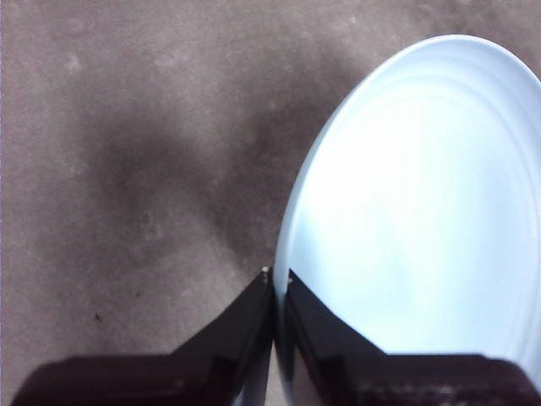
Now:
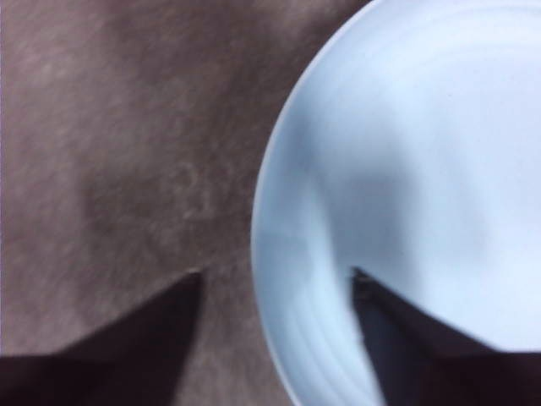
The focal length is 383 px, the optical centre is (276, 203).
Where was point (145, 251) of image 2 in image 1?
[124, 257]
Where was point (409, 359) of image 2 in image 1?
on the gripper
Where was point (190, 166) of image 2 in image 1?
[148, 210]
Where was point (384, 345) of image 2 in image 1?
on the gripper
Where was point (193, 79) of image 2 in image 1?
[148, 167]
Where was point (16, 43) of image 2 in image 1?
[49, 153]
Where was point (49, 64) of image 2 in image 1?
[68, 163]
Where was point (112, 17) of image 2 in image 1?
[103, 138]
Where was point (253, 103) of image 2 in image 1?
[181, 177]
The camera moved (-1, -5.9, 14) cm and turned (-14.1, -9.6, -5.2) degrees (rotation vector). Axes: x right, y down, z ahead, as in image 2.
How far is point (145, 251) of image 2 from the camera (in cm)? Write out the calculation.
Same point in image 1: (124, 257)
Lens distortion: small
Without the rotation = (124, 257) rotated by (14.1, 9.6, 5.2) degrees = (195, 151)
Disparity in y = 151 - 251 = -100 px
Pixels from centre = 151 - 203 = -52 px
Depth = (focal length · move down - pixels from centre · move ahead) / disparity = (383 · (-5.9) - (-52) · 14) / (-100) = (-2259.7 - (-728)) / (-100) = -1531.7 / (-100) = 15.3 cm
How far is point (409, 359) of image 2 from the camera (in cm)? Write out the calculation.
Same point in image 1: it moves with the camera, so can't triangulate
Estimated depth ≈ 8.8 cm
